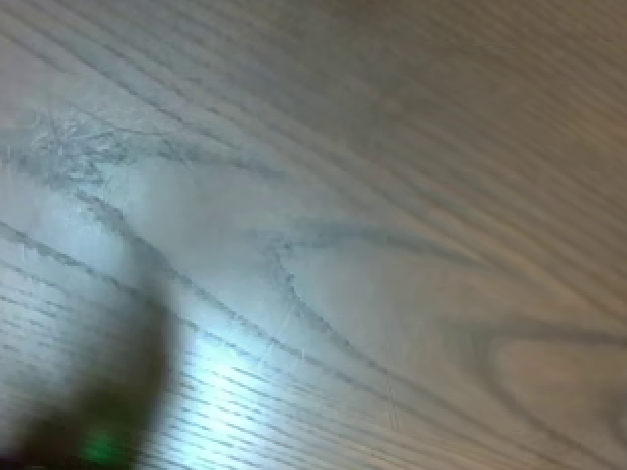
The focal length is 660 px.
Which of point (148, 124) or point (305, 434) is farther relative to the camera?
point (305, 434)

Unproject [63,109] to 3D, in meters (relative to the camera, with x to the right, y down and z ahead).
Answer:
(-0.097, -0.049, 0.275)

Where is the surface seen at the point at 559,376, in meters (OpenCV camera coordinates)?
(0.131, 0.075, 0.332)

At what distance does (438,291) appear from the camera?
31.1 centimetres

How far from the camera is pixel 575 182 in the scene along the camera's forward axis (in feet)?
0.965

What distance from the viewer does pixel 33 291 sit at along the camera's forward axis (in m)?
0.303

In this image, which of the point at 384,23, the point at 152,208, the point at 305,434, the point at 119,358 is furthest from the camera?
the point at 305,434

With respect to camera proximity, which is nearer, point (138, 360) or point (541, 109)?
point (541, 109)

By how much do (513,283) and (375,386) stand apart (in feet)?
0.284

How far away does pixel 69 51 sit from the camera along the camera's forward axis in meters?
0.267

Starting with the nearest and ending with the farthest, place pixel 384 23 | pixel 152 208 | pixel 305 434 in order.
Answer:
pixel 384 23, pixel 152 208, pixel 305 434

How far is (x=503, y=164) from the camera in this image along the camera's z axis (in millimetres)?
290

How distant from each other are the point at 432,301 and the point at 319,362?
6.3cm

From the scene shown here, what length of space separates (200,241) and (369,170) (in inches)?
3.18

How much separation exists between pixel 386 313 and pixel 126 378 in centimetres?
12.8

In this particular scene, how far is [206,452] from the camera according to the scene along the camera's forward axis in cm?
33.9

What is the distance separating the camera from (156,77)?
27.2 cm

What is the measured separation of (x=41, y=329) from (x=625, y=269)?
279 millimetres

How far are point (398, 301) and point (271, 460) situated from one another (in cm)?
11.1

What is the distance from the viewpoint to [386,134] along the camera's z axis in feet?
0.928

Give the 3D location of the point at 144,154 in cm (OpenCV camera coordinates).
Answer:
(-6.9, -3.3, 28.3)

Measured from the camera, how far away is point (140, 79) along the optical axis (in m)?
0.272

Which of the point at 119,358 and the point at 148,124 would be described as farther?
the point at 119,358
